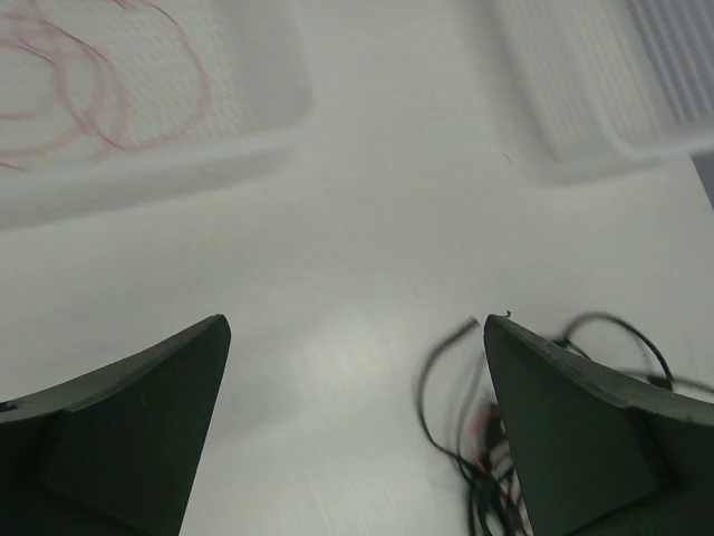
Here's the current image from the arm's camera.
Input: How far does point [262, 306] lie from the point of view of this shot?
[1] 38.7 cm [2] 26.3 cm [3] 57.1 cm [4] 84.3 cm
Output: [1] 38.7 cm
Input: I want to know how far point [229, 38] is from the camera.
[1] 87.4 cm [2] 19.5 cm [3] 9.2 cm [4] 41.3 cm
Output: [4] 41.3 cm
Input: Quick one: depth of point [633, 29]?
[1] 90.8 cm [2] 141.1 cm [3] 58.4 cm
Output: [3] 58.4 cm
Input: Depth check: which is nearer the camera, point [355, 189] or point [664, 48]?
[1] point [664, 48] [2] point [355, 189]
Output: [2] point [355, 189]
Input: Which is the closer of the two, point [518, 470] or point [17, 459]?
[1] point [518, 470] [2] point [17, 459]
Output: [2] point [17, 459]
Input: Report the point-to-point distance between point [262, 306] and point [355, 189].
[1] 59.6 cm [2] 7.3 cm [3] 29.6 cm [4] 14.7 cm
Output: [4] 14.7 cm
